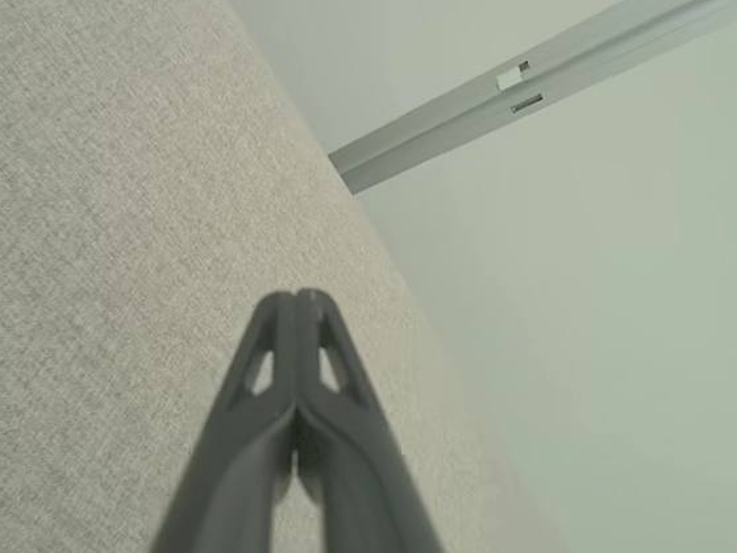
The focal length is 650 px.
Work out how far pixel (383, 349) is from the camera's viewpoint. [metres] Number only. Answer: 0.388
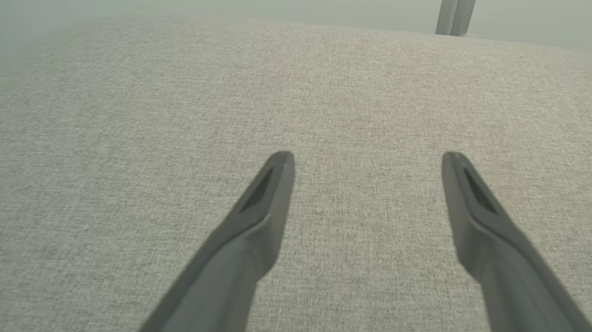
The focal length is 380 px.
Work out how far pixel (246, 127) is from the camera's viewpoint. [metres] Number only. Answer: 0.267
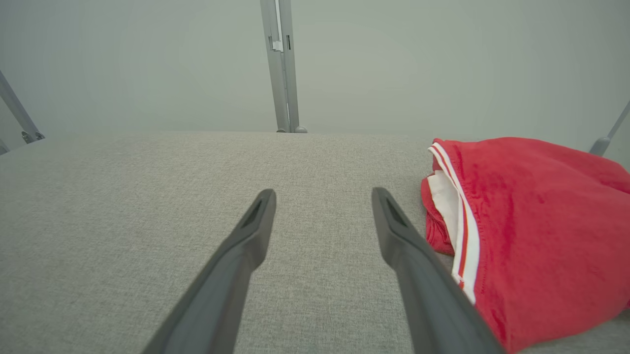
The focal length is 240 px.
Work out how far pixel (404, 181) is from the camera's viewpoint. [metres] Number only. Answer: 0.304
